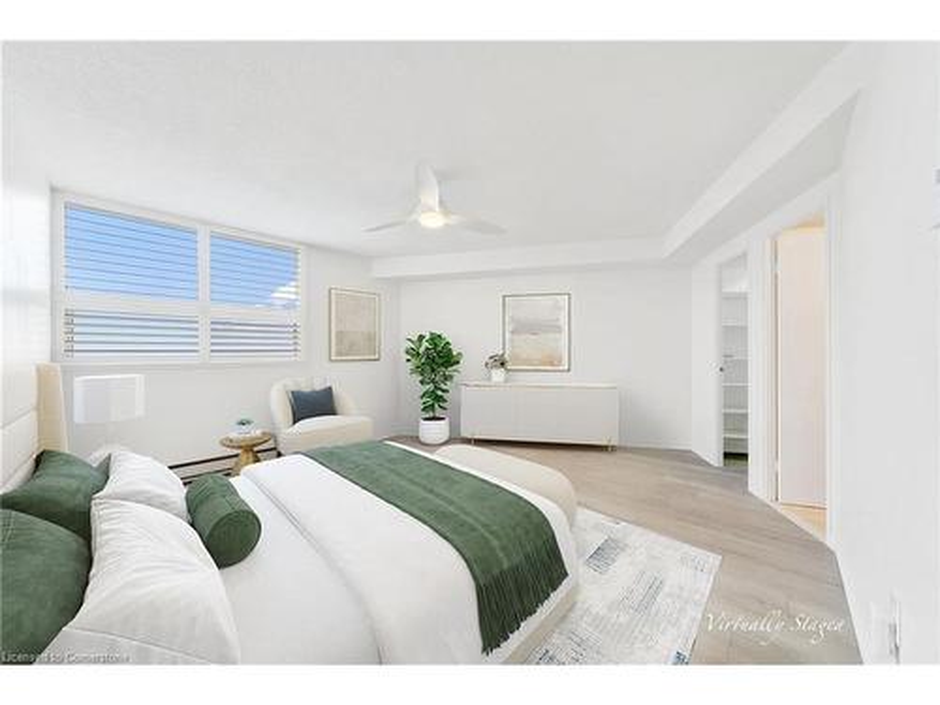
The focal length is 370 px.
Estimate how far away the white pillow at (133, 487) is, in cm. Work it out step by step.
Edges: (90, 460), (183, 484)
Real size ≈ 36.4 cm
Apparent size = sqrt((183 - 90)^2 + (484 - 460)^2) = 96 px
Depth = focal length * real size / apparent size = 370 * 36.4 / 96 = 140.3 cm
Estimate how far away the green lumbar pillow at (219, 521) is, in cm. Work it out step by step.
Edges: (195, 478), (246, 558)
Real size ≈ 31.8 cm
Apparent size = sqrt((246 - 195)^2 + (558 - 478)^2) = 95 px
Depth = focal length * real size / apparent size = 370 * 31.8 / 95 = 123.9 cm
